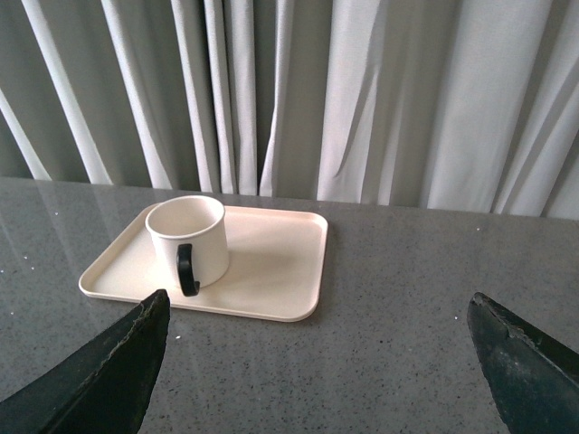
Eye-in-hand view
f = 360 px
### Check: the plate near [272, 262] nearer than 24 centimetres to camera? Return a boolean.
False

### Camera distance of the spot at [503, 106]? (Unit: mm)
About 486 millimetres.

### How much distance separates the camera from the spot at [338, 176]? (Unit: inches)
About 23.7 inches.

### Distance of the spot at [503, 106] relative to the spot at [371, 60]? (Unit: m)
About 0.193 metres.

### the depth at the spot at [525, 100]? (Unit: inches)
About 19.1 inches.

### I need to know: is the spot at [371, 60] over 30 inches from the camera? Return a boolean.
False

